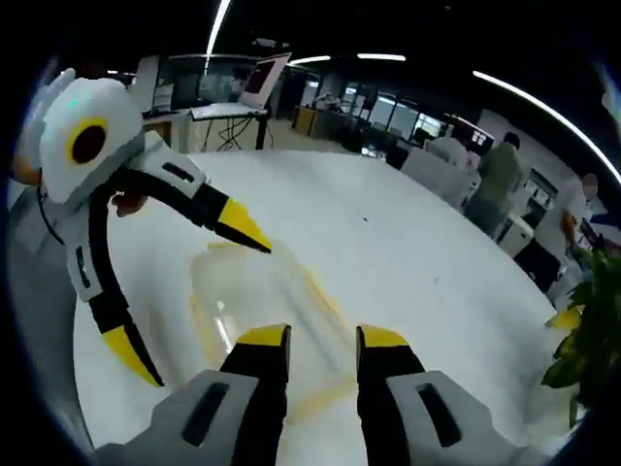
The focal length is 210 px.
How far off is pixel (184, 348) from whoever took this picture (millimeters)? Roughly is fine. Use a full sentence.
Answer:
The estimated depth of pixel (184, 348) from the camera is 161mm.
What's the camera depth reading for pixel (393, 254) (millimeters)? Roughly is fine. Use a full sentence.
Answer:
The scene depth at pixel (393, 254) is 384mm.
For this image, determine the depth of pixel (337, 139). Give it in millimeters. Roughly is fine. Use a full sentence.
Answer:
Pixel (337, 139) has a depth from the camera of 4859mm.
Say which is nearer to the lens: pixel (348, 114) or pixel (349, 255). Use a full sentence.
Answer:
Checking pixel (348, 114) against pixel (349, 255), the one with less depth is pixel (349, 255).
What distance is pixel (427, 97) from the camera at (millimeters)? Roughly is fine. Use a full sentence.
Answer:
Relative to the camera, pixel (427, 97) sits at a depth of 3785mm.
